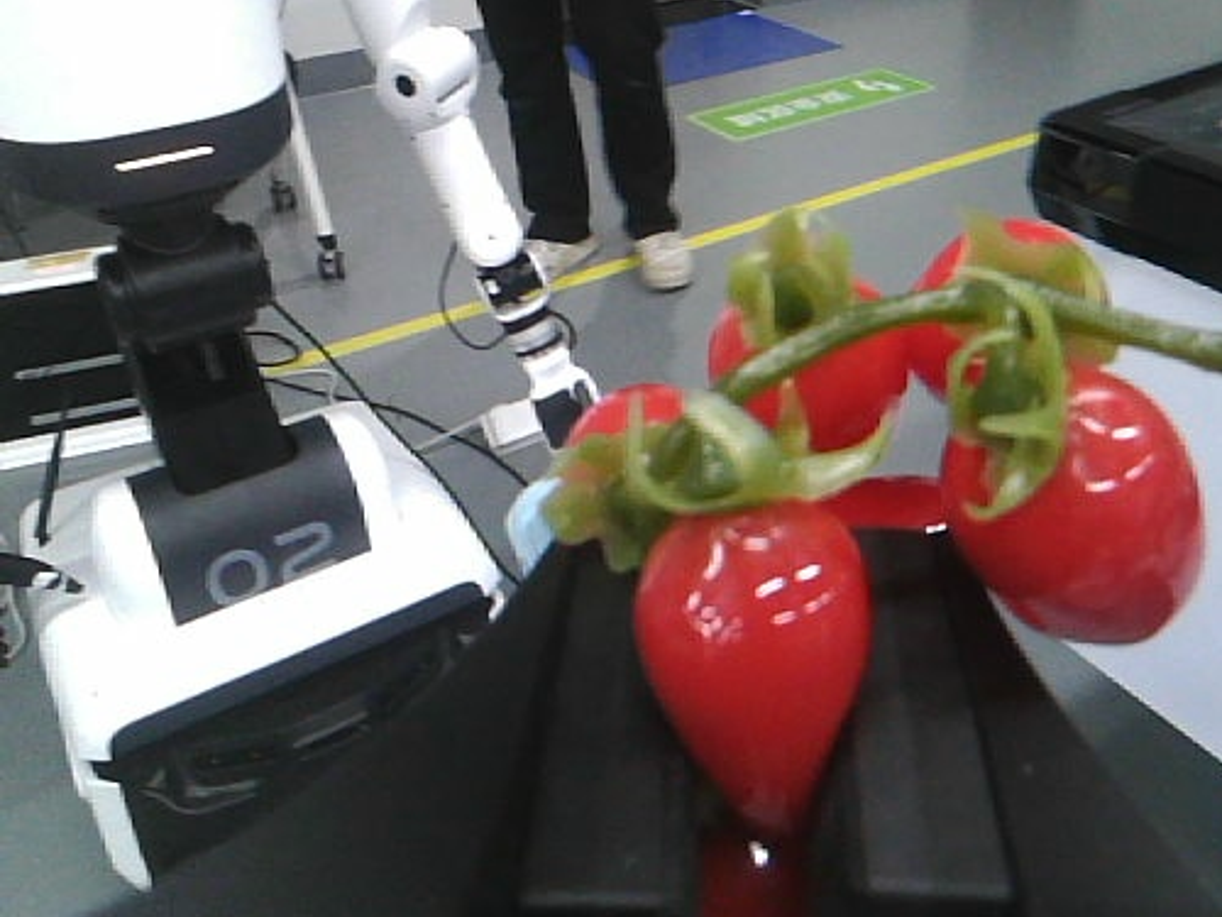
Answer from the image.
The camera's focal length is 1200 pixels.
Would you mind estimating how wide the glossy red fruit at (751, 600) is (mm)? Number only.
16
From where this photo was taken, how far away is the glossy red fruit at (751, 600) (mm)? Number only.
87
Please estimate the real-world length of the glossy red fruit at (751, 600), taking its longest visible dimension. Use mm. Number only.
23
